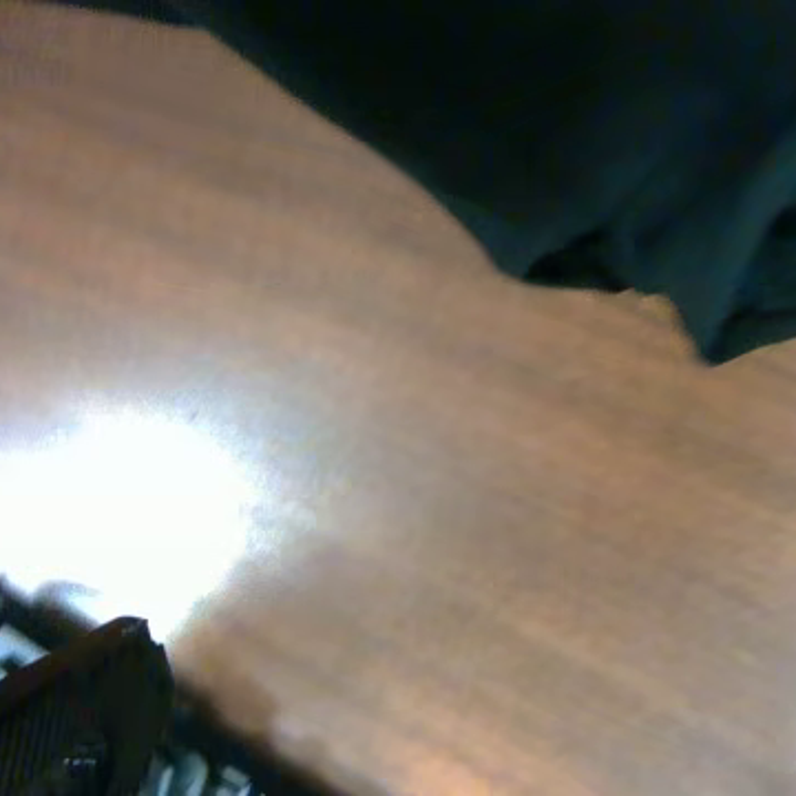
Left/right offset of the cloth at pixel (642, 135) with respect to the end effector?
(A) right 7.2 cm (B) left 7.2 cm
A

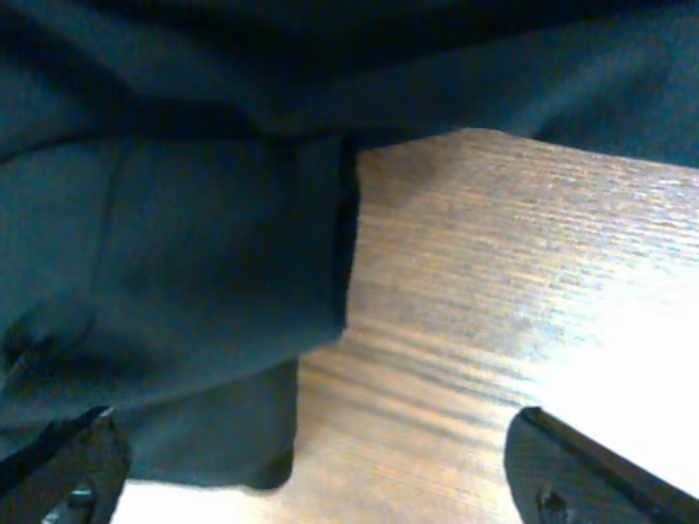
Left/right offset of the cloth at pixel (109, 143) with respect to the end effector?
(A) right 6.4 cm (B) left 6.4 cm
B

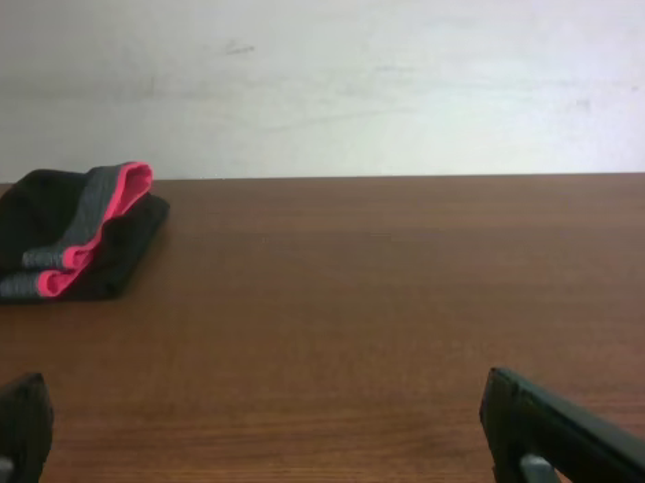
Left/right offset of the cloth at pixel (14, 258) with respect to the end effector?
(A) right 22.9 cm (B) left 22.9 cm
B

